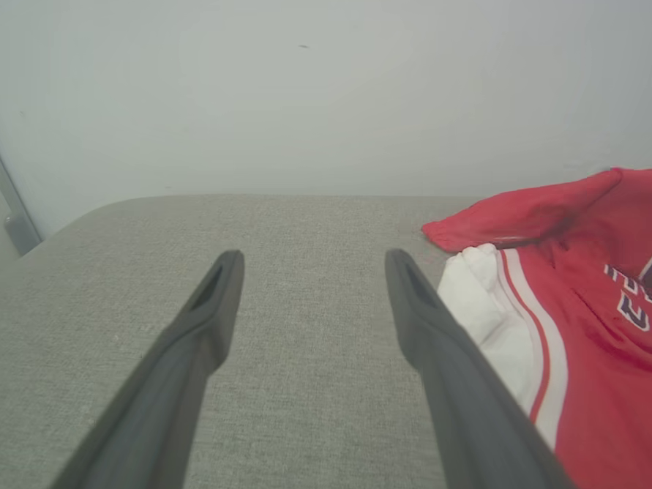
How far do you reckon the garment at <629, 313> is from point <399, 263>? [millimetres] Digits only.
227
I need to know if the garment at <629, 313> is closer than 400 mm to the camera. True or false?
True.
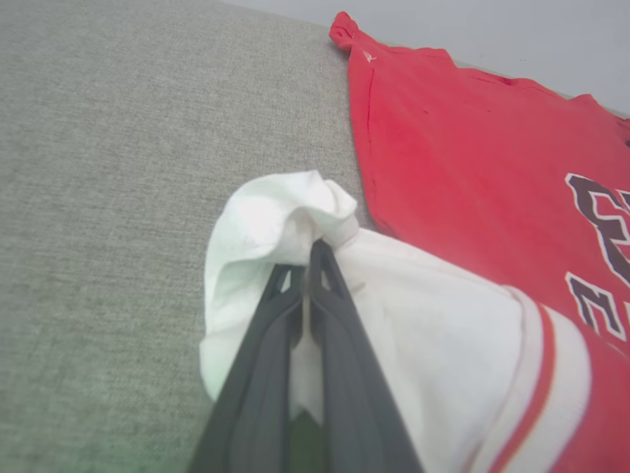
How far do you reckon point <157, 313> is from point <499, 175>? [millimetres] Digits only.
189
I need to know if point <123, 334> is closer than 210 mm to the camera. True or false?
True.
